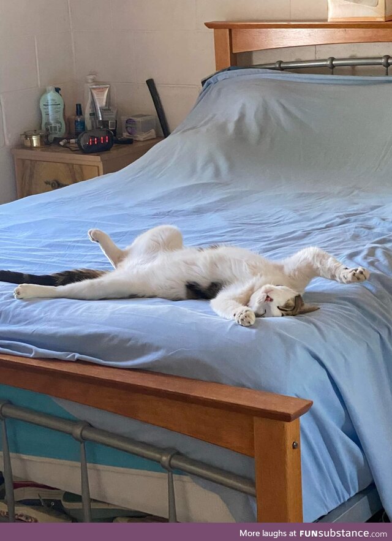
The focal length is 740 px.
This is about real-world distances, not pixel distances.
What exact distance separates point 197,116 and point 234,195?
0.64m

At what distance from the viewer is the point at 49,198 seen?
8.55 ft

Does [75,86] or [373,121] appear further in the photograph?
[75,86]

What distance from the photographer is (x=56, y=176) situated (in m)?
3.31

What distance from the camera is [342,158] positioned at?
2.62 metres

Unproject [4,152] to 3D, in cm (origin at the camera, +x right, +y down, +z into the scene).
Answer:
(-88, -54, 342)

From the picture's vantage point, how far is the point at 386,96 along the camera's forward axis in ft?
8.62

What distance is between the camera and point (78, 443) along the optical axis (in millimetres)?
1360

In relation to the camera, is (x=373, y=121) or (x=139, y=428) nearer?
(x=139, y=428)

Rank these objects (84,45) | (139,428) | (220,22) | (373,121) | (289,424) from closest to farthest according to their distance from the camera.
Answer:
(289,424)
(139,428)
(373,121)
(220,22)
(84,45)

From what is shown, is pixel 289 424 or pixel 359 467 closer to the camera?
pixel 289 424

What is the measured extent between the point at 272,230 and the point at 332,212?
0.25 metres

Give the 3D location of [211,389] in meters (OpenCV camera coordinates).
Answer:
(0.02, 0.19, 1.18)

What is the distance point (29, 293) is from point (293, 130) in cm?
151

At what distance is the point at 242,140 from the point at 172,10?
0.93 metres

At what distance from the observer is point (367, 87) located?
2.68 metres

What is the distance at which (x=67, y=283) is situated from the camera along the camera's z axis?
1.65 m

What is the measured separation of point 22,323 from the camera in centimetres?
145

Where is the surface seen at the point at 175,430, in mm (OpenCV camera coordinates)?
(-34, 261, 1215)

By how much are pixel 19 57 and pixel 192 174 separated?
123 centimetres

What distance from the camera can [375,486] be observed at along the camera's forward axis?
1354mm

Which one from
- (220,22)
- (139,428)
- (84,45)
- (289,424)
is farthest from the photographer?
(84,45)

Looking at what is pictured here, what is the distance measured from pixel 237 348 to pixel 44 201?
4.97 feet
